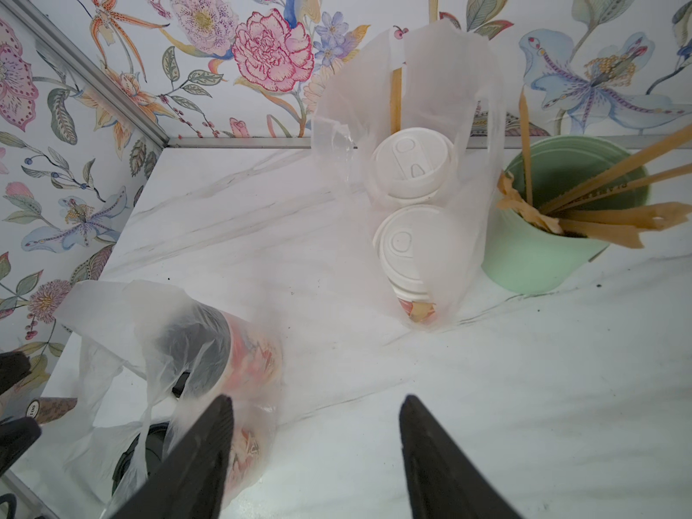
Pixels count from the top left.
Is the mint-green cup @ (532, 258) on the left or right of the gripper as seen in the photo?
I'm going with right.

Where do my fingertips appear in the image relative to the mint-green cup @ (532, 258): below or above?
In the image, the fingertips are below the mint-green cup @ (532, 258).

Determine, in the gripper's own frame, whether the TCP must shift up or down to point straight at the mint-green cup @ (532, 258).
Shift down.

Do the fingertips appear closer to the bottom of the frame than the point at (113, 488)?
No.

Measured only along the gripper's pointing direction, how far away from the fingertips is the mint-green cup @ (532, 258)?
192 millimetres from the fingertips.

